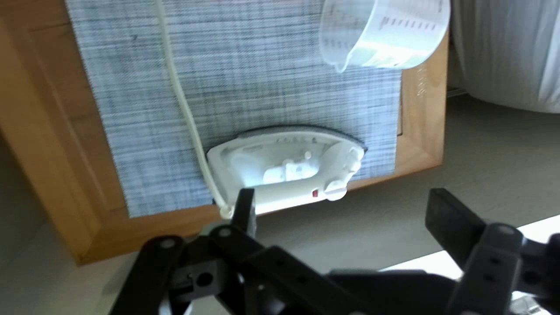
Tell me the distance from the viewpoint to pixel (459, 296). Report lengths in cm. Around 7.5 centimeters.
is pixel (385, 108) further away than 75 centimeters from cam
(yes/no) No
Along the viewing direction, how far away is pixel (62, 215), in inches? Approximately 19.2 inches.
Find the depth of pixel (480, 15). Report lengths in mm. Estimated at 708 millimeters.
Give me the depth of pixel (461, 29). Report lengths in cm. 77.4 centimeters or so.
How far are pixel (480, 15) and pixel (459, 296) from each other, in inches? Best guess: 32.4 inches.
